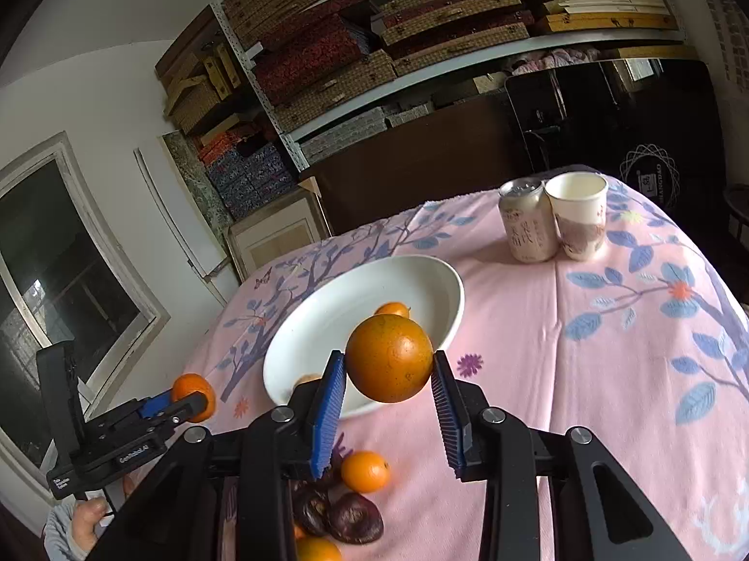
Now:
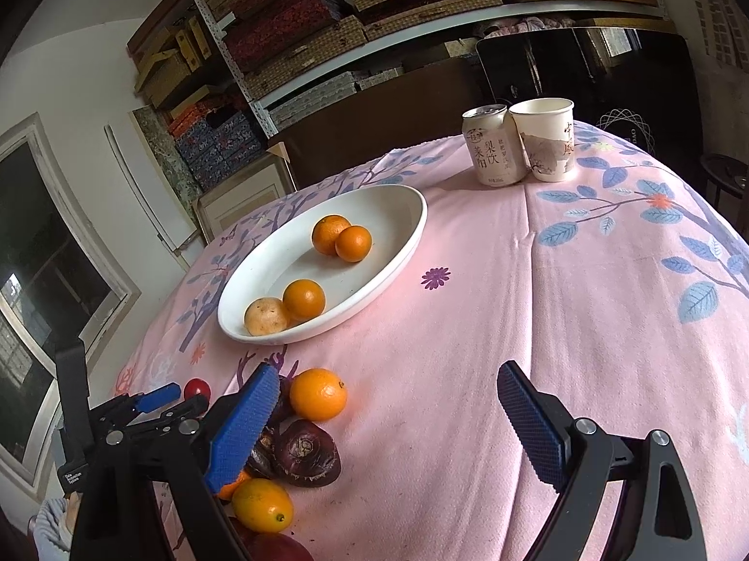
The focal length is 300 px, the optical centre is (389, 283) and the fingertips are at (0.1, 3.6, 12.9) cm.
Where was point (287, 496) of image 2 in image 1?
[338, 551]
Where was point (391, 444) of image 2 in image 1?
[426, 513]
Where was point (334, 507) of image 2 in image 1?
[376, 559]
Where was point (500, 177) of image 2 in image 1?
[533, 255]
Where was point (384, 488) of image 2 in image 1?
[418, 546]
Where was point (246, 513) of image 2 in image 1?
out of view
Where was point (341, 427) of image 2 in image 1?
[384, 497]
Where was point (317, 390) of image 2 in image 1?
[366, 470]
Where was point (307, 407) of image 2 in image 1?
[356, 482]
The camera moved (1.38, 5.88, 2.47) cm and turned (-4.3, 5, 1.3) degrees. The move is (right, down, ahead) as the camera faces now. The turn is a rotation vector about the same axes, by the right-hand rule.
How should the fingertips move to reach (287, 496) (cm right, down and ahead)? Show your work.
Same point in image 1: (338, 551)
Lens distortion: too large to triangulate
Depth by eye ≈ 13.3 cm
Right of the camera ≈ -5.9 cm
Down from the camera ≈ 12.3 cm
Offset = (right, down, depth) - fingertips = (-5.9, 12.3, 13.3) - (0.1, 3.6, 12.9) = (-6.0, 8.7, 0.4) cm
Between the fingers? no
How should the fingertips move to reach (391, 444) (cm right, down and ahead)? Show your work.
Same point in image 1: (426, 513)
Lens distortion: too large to triangulate
Depth by eye ≈ 15.6 cm
Right of the camera ≈ 0.1 cm
Down from the camera ≈ 9.3 cm
Offset = (right, down, depth) - fingertips = (0.1, 9.3, 15.6) - (0.1, 3.6, 12.9) = (0.0, 5.7, 2.7) cm
Between the fingers? no
